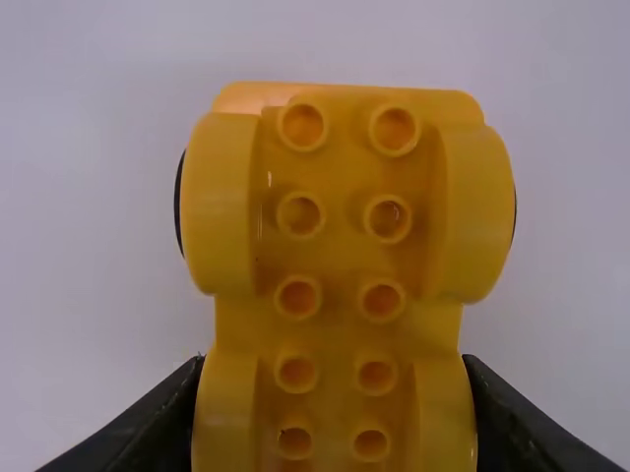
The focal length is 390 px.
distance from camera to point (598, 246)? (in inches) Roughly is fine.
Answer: ~5 inches
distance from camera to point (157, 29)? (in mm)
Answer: ~126 millimetres
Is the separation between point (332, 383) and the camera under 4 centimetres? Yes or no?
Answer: No
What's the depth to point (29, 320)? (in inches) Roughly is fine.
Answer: ~6 inches
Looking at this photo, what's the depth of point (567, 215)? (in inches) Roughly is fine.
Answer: ~5 inches
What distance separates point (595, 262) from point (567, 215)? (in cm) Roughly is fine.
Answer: ~2 centimetres
